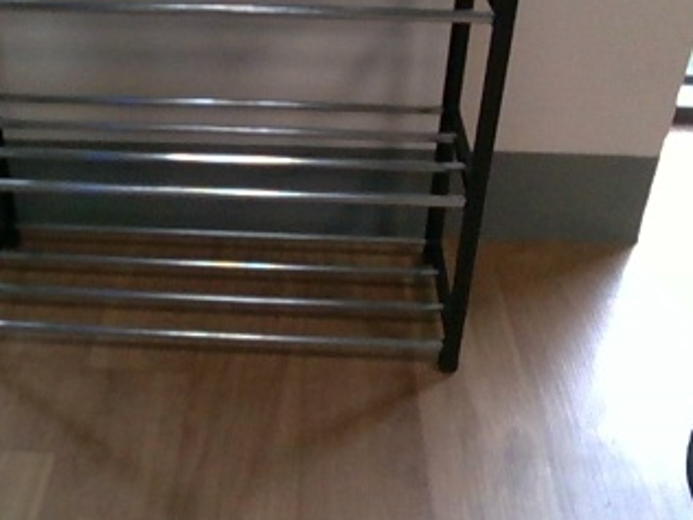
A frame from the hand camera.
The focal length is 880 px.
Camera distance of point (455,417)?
Roughly 0.823 m
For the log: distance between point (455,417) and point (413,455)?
Roughly 0.064 m
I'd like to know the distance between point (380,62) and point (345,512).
Roughly 0.473 m
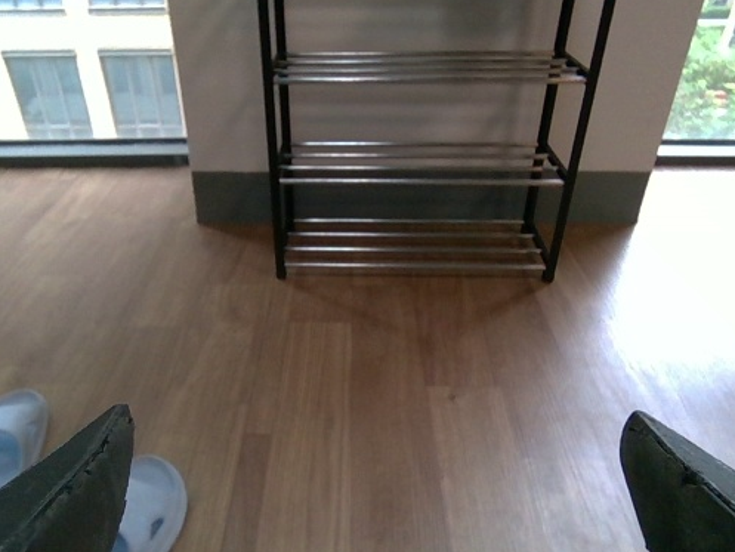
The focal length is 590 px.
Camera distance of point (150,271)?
Roughly 1.111 m
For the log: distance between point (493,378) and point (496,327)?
Roughly 0.130 m
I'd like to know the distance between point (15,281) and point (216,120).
Roughly 0.489 m
